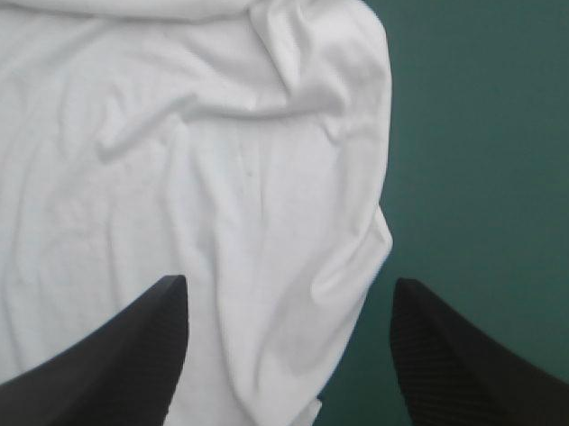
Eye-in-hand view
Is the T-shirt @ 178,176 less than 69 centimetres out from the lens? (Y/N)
Y
